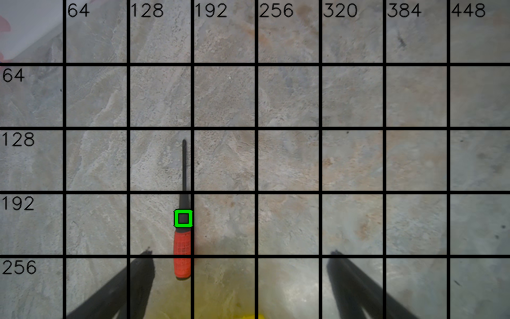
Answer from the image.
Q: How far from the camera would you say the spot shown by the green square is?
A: 17.5 cm
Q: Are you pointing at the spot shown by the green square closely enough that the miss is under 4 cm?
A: no
